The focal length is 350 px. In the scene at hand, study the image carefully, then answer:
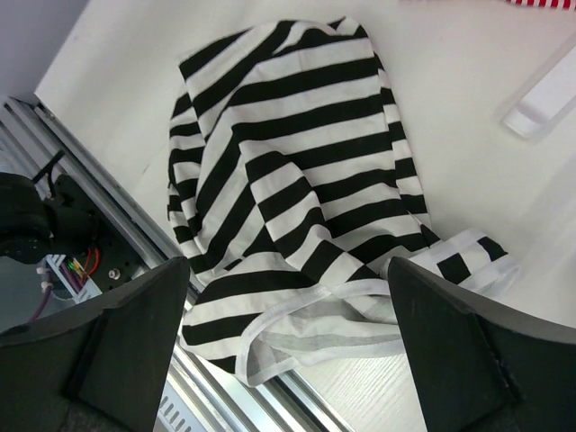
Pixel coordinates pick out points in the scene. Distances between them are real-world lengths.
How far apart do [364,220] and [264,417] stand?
0.228 meters

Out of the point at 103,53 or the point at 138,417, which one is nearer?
the point at 138,417

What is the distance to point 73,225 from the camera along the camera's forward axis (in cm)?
42.7

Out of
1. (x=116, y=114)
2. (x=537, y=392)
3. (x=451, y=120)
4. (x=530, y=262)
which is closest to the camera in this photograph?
(x=537, y=392)

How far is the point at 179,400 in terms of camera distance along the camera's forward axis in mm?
402

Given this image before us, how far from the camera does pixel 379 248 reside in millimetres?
328

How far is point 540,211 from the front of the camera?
29.8cm

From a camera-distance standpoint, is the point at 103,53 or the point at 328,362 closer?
the point at 328,362

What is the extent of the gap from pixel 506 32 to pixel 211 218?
0.336m

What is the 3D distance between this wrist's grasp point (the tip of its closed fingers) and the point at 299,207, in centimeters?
18.9

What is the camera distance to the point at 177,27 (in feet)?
1.542

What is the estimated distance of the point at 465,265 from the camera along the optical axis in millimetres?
282

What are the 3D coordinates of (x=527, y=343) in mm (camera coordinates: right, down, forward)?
(43, 22, 63)

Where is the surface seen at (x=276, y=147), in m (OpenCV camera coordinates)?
(-0.015, -0.075, 0.363)

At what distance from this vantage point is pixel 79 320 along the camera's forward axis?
0.269ft

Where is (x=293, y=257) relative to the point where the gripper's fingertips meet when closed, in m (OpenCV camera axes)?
(0.004, 0.016, 0.178)

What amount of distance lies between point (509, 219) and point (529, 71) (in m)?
0.135

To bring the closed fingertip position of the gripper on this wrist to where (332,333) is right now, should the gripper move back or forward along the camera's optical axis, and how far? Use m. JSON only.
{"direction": "forward", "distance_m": 0.159}

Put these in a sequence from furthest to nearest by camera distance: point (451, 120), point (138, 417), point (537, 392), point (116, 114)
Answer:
point (116, 114) > point (451, 120) > point (138, 417) > point (537, 392)

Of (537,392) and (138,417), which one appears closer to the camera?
(537,392)

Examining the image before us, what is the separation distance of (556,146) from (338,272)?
217 millimetres

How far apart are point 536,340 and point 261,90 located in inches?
13.37

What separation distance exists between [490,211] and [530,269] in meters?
0.058

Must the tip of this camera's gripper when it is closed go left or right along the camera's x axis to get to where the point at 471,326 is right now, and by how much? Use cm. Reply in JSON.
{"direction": "right", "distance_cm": 4.4}

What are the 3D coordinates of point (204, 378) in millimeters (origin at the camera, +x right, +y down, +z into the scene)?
(-98, 178, 394)

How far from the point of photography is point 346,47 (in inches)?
13.67

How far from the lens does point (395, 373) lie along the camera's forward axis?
0.325 metres
